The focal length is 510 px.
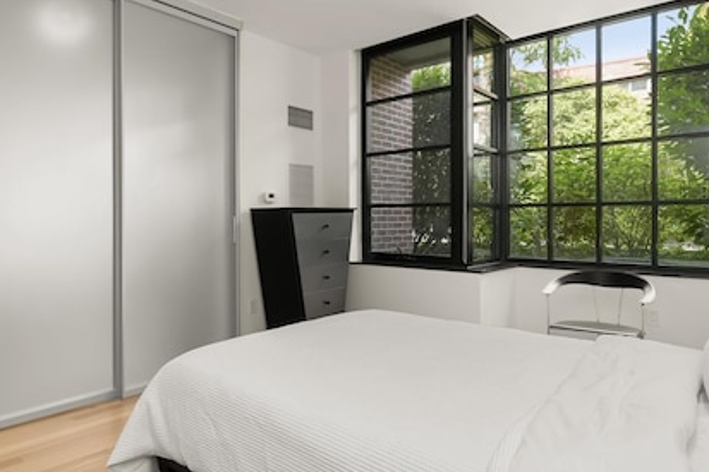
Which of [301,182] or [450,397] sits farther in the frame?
[301,182]

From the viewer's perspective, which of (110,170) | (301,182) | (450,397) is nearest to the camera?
(450,397)

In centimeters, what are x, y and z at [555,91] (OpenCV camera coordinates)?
(169, -125, 461)

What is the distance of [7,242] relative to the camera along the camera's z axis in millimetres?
2704

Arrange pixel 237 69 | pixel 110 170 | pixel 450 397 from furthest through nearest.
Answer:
pixel 237 69 → pixel 110 170 → pixel 450 397

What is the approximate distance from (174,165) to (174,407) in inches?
86.3

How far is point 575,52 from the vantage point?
4526 millimetres

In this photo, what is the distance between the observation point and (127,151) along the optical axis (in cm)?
328

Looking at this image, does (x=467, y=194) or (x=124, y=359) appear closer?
(x=124, y=359)

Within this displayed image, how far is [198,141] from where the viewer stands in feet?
12.5

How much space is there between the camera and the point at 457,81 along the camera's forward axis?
14.1ft

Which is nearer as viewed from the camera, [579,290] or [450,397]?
[450,397]

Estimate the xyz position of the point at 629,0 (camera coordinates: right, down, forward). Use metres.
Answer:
(2.00, -1.75, 4.01)

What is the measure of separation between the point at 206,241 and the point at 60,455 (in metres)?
1.82

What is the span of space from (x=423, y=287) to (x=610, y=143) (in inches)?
74.0

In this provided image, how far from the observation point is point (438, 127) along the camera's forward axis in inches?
179

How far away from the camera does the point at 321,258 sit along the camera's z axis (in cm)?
435

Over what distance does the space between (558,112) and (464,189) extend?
3.66 ft

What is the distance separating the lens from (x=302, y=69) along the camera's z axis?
488 cm

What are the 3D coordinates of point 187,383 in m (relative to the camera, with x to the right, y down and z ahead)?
(-0.63, 0.55, 1.89)

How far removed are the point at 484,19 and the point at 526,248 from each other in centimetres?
201

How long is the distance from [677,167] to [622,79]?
31.1 inches

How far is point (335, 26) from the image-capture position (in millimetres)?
4262
